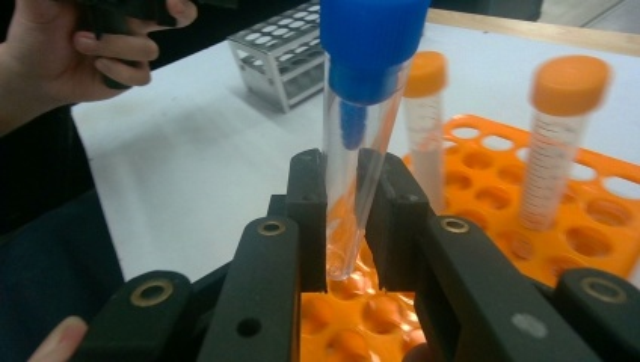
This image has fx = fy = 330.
Kindly provide the distance between point x=77, y=49 and the orange rack at x=596, y=227. Measure in centimeters.
Roughly 37 cm.
Tell me the distance from the camera to the blue-capped tube at x=355, y=151. Measure in centimeters.
Roughly 7 cm.
From where this photo was taken, how far away is the orange rack at x=596, y=227 (centimeters)?
Roughly 15 cm.
